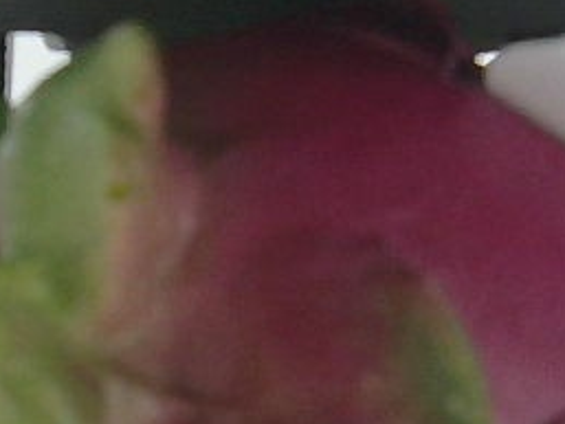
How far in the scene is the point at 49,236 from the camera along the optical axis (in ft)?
0.247

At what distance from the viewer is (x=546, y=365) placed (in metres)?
0.079

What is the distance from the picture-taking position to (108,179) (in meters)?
0.075

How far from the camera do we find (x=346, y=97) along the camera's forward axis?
0.083m

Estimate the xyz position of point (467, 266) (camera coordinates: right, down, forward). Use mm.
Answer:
(14, 4, 79)

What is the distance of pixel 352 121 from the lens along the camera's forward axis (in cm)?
8.1

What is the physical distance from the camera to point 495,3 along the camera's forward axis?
0.080m

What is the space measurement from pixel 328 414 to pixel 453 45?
0.033 metres

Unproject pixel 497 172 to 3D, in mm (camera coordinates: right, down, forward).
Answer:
(16, -3, 83)

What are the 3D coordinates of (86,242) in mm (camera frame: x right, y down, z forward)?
(-14, 2, 74)

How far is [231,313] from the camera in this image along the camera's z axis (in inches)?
2.93

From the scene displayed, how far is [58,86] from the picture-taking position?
0.264 feet

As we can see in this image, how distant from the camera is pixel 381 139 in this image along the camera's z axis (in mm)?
81

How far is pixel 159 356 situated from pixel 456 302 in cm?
2.2

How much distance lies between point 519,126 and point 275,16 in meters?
0.022

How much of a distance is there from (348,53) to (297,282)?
2.1 cm

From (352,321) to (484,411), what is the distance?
0.011 m
